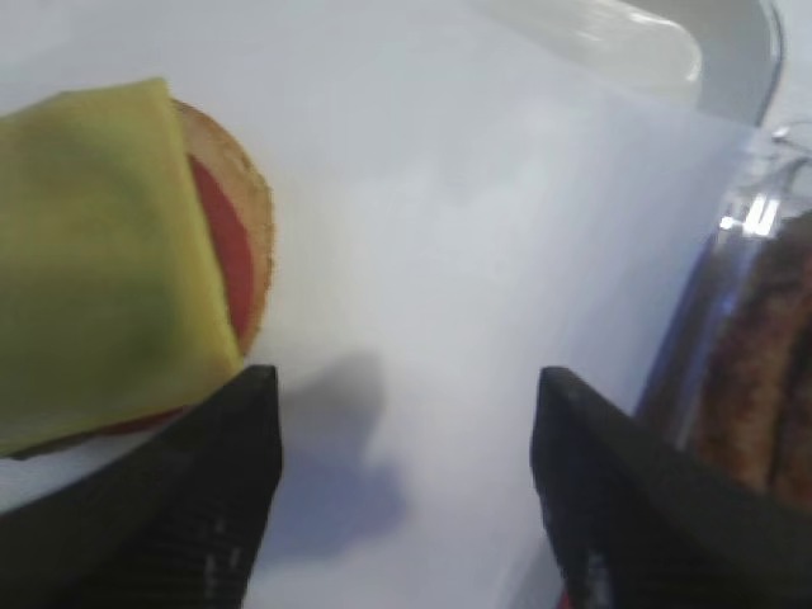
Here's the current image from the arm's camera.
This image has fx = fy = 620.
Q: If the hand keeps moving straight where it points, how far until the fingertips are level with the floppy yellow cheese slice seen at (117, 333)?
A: Projected onto the approach axis, the distance from the fingertips to the floppy yellow cheese slice seen at (117, 333) comes to 1.4 in.
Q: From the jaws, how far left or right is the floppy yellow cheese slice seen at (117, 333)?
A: Relative to the jaws, the side-to-side position of the floppy yellow cheese slice seen at (117, 333) is 2.8 in left.
